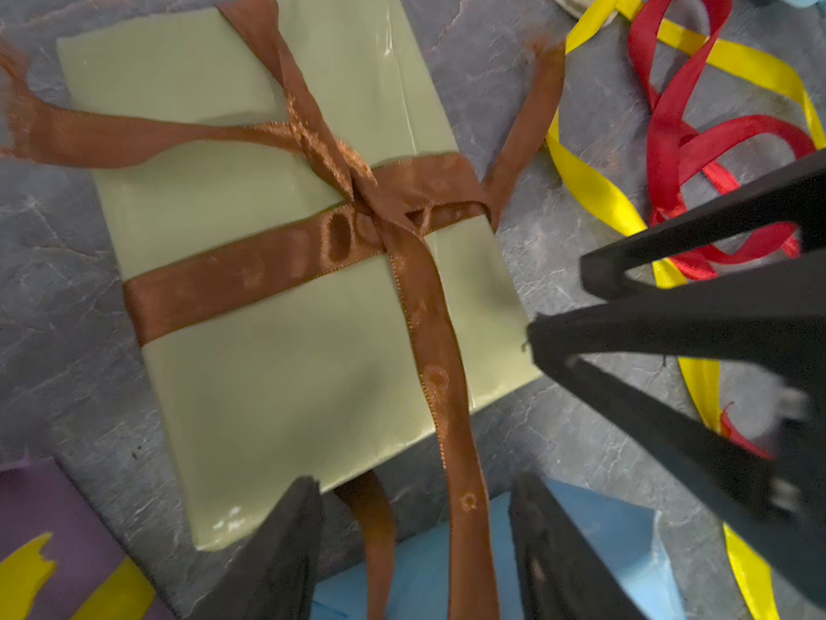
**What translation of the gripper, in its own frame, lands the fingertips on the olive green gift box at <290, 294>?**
Shift 4.0 cm to the left, 2.1 cm up and 5.7 cm forward.

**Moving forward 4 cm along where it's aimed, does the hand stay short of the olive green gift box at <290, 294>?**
Yep.

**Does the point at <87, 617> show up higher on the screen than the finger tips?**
Nope.

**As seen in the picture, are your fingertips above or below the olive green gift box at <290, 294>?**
In the picture, the fingertips are below the olive green gift box at <290, 294>.

